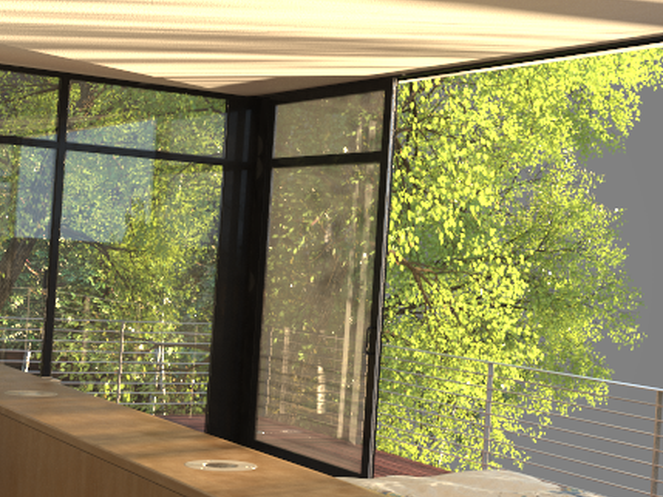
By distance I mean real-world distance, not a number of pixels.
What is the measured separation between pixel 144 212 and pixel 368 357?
2121 mm

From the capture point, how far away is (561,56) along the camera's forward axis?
680 cm

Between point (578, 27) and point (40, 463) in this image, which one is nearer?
point (40, 463)

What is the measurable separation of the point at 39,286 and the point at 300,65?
3.17 meters

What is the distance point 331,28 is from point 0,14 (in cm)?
131

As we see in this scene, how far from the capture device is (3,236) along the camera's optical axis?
8.99 meters

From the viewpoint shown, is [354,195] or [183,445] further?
[354,195]

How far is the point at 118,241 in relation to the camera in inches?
368

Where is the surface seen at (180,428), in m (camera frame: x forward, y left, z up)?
(3.27, 0.35, -0.42)

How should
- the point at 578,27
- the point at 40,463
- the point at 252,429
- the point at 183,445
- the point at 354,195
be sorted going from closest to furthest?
1. the point at 183,445
2. the point at 40,463
3. the point at 578,27
4. the point at 354,195
5. the point at 252,429

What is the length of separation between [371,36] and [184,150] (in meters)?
4.51

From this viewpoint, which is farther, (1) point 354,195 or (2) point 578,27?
(1) point 354,195

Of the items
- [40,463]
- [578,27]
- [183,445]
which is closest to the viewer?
[183,445]

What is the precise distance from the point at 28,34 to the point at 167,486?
2.26 metres

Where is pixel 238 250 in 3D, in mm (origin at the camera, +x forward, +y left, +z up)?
(9745, 639, -16)

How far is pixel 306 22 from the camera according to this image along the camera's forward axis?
4.50 metres

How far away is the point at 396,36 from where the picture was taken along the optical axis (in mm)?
5251

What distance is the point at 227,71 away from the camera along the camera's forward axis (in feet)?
22.5

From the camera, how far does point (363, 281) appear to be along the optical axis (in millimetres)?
8292

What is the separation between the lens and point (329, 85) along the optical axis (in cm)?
881

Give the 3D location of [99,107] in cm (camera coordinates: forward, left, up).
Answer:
(926, 151, 93)

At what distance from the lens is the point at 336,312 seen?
28.1 feet

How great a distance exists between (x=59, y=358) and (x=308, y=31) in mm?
4879
